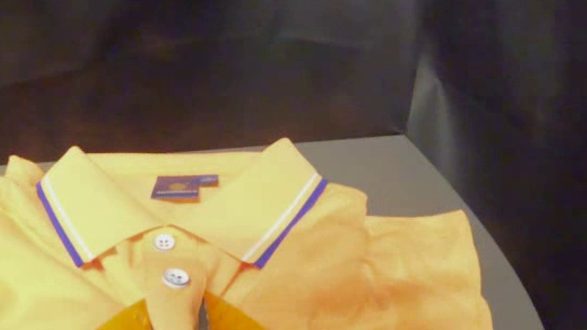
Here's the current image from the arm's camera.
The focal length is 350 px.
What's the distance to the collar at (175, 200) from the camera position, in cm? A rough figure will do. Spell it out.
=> Seventeen centimetres.
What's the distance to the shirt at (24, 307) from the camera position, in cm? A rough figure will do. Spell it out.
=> Ten centimetres.
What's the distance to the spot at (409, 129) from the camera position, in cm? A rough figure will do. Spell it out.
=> Sixty-four centimetres.
